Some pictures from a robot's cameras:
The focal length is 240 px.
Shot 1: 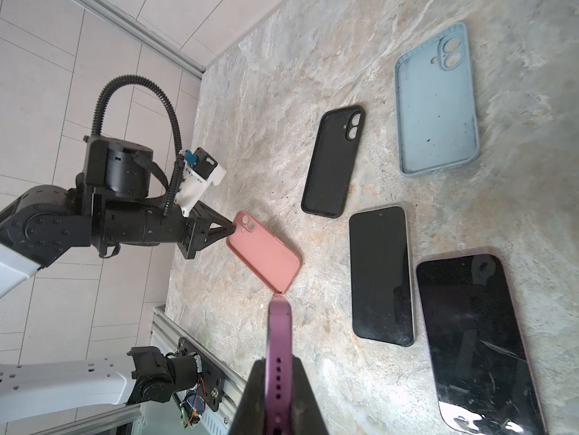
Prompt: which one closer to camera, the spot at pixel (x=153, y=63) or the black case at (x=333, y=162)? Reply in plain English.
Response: The closer one is the black case at (x=333, y=162).

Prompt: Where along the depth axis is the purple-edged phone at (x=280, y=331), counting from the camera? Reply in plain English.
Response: Maybe 75 millimetres.

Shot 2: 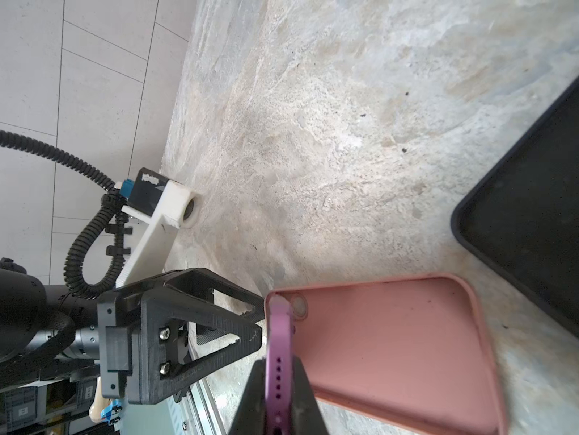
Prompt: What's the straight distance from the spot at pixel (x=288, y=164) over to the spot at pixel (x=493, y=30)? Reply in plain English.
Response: They're about 141 millimetres apart.

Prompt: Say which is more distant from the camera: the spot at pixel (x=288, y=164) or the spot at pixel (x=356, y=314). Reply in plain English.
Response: The spot at pixel (x=288, y=164), by depth.

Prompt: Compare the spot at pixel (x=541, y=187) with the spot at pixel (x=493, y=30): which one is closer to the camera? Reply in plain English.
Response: The closer one is the spot at pixel (x=541, y=187).

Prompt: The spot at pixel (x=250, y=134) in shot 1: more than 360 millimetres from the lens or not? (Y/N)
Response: Y

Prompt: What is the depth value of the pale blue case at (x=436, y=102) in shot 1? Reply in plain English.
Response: Estimated at 297 millimetres.

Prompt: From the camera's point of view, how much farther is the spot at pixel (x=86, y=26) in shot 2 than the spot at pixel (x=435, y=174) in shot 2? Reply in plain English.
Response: By about 252 millimetres.

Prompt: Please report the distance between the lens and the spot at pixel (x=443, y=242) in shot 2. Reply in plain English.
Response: Looks like 134 millimetres.

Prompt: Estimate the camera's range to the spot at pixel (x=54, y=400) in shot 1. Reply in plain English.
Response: It's about 297 millimetres away.

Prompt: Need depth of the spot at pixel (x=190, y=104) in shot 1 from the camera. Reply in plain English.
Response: Roughly 809 millimetres.

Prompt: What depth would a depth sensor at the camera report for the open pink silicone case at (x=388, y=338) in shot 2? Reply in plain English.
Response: 145 millimetres or so.

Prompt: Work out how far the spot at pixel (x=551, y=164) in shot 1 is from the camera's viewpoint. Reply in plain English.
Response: It's roughly 230 millimetres from the lens.

